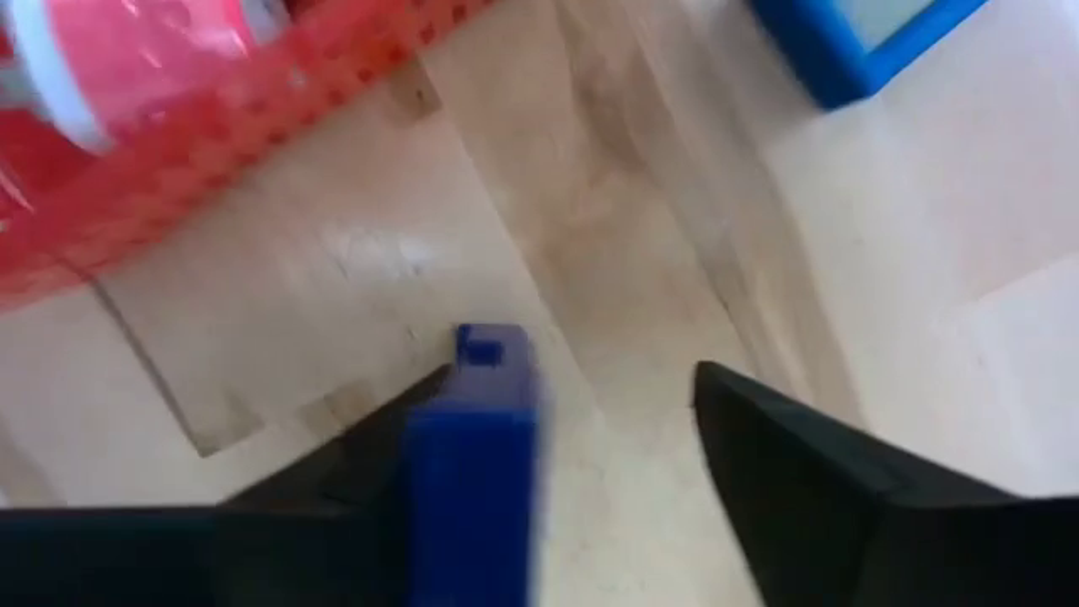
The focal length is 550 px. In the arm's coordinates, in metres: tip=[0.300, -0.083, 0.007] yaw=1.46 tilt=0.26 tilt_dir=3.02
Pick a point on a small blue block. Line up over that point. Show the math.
Small blue block: at (481, 445)
Going straight down, the gripper lands at: (581, 369)
Gap right in the picture ≈ -0.017 m
Gap up in the picture ≈ 0.006 m (measured parallel to the ground, though from here the point appears below the landing spot)
Picture right, in the arm's axes = (cos(yaw), sin(yaw)) = (cos(1.46), sin(1.46)) = (0.111, 0.994)
Picture up, in the arm's axes = (-sin(yaw), cos(yaw)) = (-0.994, 0.111)
Move = gap right * picture right + gap up * picture up = -0.017 * (0.111, 0.994) + 0.006 * (-0.994, 0.111) = (-0.008, -0.016) m
New position = tip + move = (0.300, -0.083) + (-0.008, -0.016) = (0.292, -0.099) m
Length of the move = sqrt((-0.008)^2 + (-0.016)^2) = 0.018 m
Lined up to begin with (within 0.02 m)? 0.018 < 0.02, so yes
